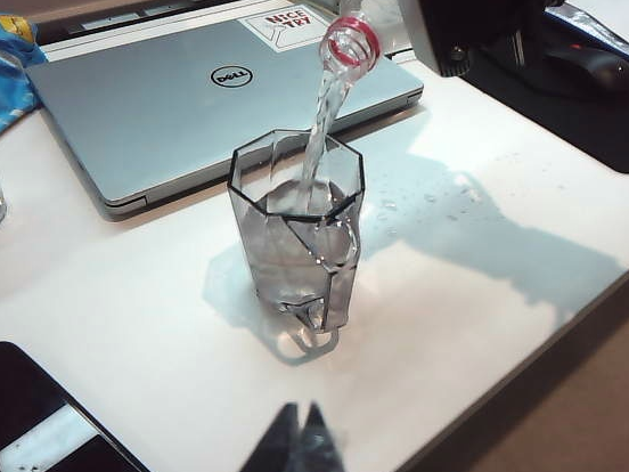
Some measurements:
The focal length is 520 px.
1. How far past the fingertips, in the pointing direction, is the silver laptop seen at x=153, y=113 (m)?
0.378 m
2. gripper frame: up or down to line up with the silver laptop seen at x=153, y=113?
Down
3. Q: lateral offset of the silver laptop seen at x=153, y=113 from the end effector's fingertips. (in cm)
Left: 16.9 cm
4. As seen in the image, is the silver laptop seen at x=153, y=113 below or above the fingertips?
Above
